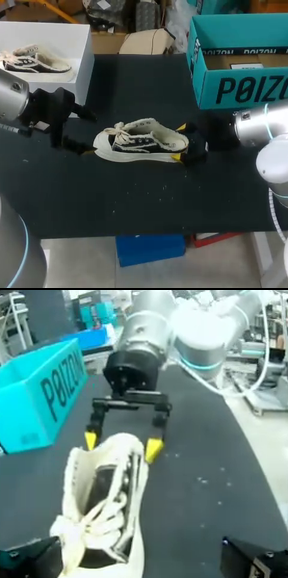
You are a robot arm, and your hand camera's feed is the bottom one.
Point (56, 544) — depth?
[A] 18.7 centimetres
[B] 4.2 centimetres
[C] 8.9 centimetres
[C]
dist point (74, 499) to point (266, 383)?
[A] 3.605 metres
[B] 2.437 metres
[B]
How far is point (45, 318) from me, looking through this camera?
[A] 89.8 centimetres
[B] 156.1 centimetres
[B]
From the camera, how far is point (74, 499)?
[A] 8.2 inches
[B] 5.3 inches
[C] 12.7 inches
[A]
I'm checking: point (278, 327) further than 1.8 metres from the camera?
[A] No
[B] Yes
[B]
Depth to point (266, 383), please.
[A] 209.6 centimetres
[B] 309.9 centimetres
[A]
